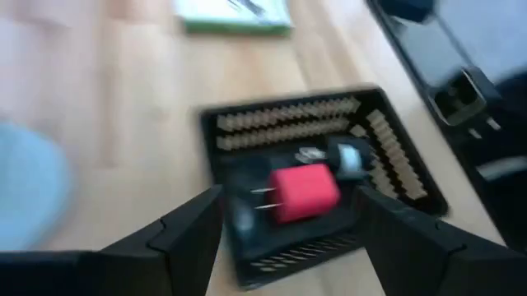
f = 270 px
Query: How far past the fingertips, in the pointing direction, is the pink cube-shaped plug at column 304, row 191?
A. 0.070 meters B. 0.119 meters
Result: A. 0.070 meters
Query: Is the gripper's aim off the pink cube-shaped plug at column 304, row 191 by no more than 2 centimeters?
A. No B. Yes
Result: A. No
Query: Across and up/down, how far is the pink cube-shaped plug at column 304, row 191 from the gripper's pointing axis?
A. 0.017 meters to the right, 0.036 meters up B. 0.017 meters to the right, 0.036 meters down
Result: B. 0.017 meters to the right, 0.036 meters down
